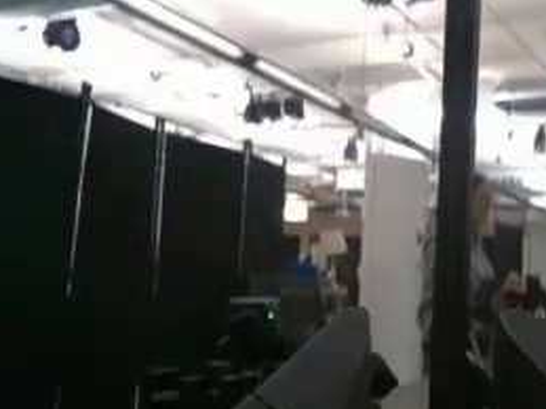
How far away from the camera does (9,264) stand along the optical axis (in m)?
1.838

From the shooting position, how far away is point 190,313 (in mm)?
2331

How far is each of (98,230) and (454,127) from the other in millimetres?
1463

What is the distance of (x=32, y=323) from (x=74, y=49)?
1.747m

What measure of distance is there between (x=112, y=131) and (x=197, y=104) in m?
1.615

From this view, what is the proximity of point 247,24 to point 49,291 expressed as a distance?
1810 mm

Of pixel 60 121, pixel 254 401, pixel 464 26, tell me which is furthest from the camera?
pixel 60 121

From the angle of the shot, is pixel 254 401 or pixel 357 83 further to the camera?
pixel 357 83

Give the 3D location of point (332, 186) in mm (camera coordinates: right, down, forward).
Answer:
(344, -99, 3847)

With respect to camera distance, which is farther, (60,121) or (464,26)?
(60,121)

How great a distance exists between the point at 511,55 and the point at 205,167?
1.957 metres

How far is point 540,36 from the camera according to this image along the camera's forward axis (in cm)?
336.0

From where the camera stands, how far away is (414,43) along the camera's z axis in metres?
3.249

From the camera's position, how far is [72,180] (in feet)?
6.505

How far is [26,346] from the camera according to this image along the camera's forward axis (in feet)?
6.134

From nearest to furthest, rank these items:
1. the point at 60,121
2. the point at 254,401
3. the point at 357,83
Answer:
1. the point at 254,401
2. the point at 60,121
3. the point at 357,83

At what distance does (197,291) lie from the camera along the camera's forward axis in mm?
2359

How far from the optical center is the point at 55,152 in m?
1.943

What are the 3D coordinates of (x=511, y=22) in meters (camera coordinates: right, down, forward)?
(1.180, -0.903, 3.293)

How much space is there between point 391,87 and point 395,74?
16.7 centimetres

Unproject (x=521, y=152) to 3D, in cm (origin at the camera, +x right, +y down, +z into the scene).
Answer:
(135.3, -28.4, 358.0)

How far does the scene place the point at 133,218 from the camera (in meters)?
2.153

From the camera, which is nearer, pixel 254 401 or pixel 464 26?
pixel 254 401
